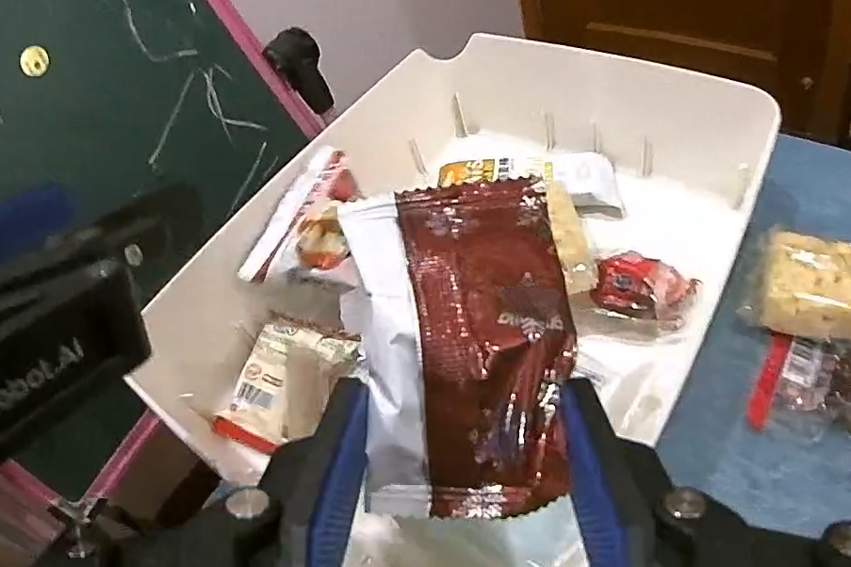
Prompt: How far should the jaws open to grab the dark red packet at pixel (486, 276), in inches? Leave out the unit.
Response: 1.3

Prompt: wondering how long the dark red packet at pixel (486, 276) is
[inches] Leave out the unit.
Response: 3.0

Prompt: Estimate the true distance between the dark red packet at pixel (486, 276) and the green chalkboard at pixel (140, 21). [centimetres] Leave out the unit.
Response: 53.8

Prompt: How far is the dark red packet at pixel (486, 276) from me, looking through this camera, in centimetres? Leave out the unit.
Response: 12.9

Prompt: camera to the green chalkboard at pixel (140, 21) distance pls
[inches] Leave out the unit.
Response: 19.2

